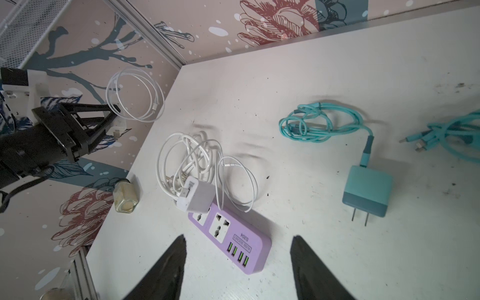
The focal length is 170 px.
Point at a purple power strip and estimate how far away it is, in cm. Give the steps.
Position in the image: (239, 240)
Edges: (209, 211), (265, 263)
Apparent span = √((265 - 209)² + (263 - 211)²) = 76 px
True span ≈ 11.7 cm
Distance = focal length · true span / apparent span = 170 · 11.7 / 76 = 26.2 cm
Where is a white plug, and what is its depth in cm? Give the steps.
Position in the image: (197, 195)
Edges: (181, 190), (211, 203)
Apparent span = √((211 - 181)² + (203 - 190)²) = 33 px
True span ≈ 5.7 cm
Distance = focal length · true span / apparent span = 170 · 5.7 / 33 = 29.4 cm
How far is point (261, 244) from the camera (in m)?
0.23
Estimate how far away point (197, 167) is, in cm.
38.2
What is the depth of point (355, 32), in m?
0.30
